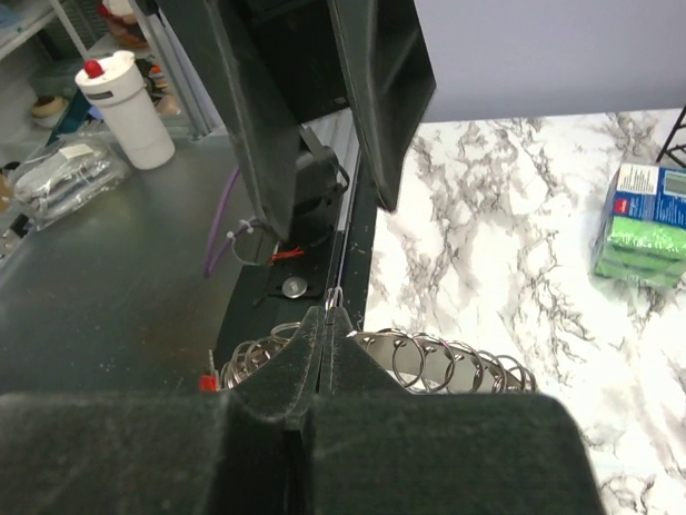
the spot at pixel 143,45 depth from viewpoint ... 215.0 cm
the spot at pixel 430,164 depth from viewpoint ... 63.7 cm
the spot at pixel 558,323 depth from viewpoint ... 44.0 cm
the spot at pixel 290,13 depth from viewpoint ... 17.0 cm
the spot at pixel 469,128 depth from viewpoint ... 68.0 cm
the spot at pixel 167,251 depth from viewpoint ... 59.9 cm
